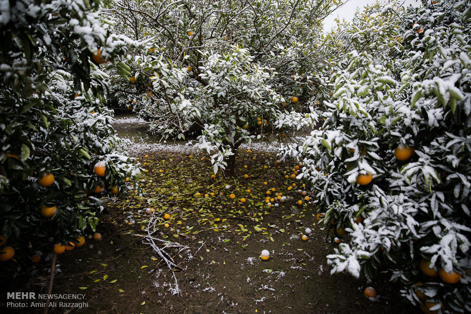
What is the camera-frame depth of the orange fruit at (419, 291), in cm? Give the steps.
Edge pixels: (416, 282), (423, 301)
Real span parallel to the image plane ≈ 11.3 cm
Span in the image = sqrt((423 - 416)^2 + (301 - 282)^2) = 20 px
Focal length ≈ 230 px
Distance = focal length * real span / span in the image = 230 * 11.3 / 20 = 129.9 cm
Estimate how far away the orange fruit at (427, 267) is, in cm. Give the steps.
Edge pixels: (421, 259), (435, 277)
Real span parallel to the image plane ≈ 12.4 cm
Span in the image = sqrt((435 - 421)^2 + (277 - 259)^2) = 23 px
Distance = focal length * real span / span in the image = 230 * 12.4 / 23 = 124.0 cm
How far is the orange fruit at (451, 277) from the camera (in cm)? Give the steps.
Edge pixels: (438, 273), (461, 277)
Real span parallel to the image plane ≈ 11.9 cm
Span in the image = sqrt((461 - 438)^2 + (277 - 273)^2) = 23 px
Distance = focal length * real span / span in the image = 230 * 11.9 / 23 = 119.0 cm
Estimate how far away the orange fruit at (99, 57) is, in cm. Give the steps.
Edge pixels: (97, 49), (108, 61)
Real span parallel to the image plane ≈ 9.7 cm
Span in the image = sqrt((108 - 97)^2 + (61 - 49)^2) = 16 px
Distance = focal length * real span / span in the image = 230 * 9.7 / 16 = 139.4 cm
